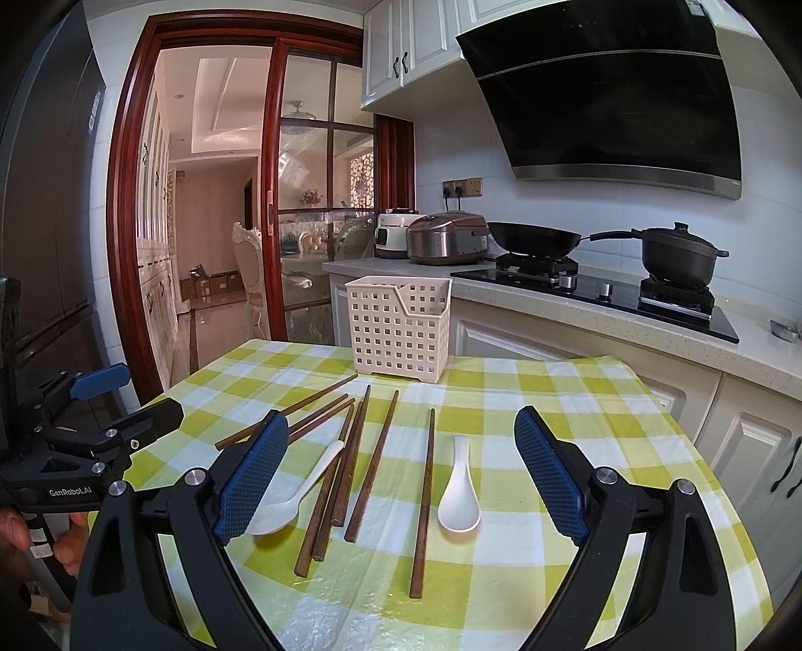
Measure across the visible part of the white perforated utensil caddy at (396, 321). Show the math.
True span ≈ 16.2 cm
Endpoints: (394, 374), (398, 276)
Apparent span = sqrt((398 - 394)^2 + (374 - 276)^2) = 98 px
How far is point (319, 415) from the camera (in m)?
0.384
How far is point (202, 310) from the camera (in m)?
4.052
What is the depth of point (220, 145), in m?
3.459
